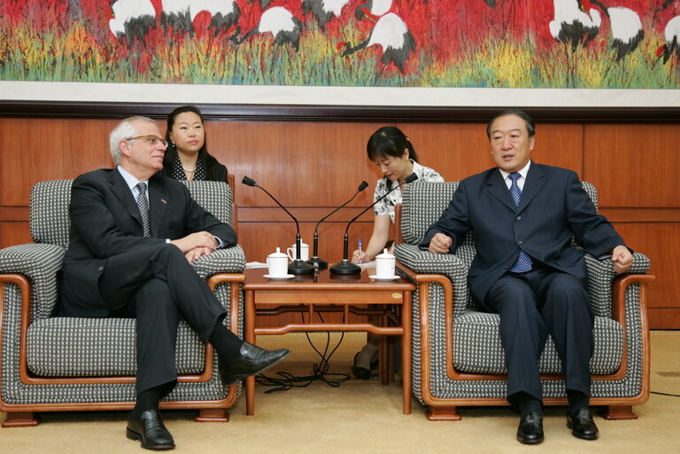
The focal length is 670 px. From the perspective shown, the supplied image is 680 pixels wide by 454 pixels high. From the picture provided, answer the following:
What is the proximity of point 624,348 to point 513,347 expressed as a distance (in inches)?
18.6

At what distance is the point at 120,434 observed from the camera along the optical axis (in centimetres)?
227

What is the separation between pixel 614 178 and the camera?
14.4ft

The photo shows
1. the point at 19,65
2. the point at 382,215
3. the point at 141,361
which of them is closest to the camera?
the point at 141,361

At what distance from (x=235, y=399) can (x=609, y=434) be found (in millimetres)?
1305

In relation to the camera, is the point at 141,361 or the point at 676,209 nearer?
the point at 141,361

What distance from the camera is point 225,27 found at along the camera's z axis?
164 inches

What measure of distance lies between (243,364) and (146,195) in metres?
0.86

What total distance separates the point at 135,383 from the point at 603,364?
5.42 feet

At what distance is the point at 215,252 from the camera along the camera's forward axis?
8.36ft

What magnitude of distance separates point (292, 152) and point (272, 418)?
2161 mm

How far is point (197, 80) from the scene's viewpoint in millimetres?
4160

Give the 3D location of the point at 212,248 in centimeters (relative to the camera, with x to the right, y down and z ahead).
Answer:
(-49, 8, 258)

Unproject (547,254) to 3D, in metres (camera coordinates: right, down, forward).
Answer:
(0.79, 0.11, 2.56)

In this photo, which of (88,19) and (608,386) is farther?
(88,19)

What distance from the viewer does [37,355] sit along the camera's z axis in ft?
7.51

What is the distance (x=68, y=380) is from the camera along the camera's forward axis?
7.61 feet

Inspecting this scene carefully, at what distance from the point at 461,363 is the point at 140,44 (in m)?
2.87

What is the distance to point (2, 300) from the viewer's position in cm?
231

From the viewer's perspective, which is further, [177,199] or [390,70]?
[390,70]

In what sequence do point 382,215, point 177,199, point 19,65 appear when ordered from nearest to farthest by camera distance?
point 177,199 → point 382,215 → point 19,65

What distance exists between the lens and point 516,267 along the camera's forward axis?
2607 millimetres

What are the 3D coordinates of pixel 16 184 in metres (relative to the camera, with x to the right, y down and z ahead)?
(-1.99, -0.26, 4.14)
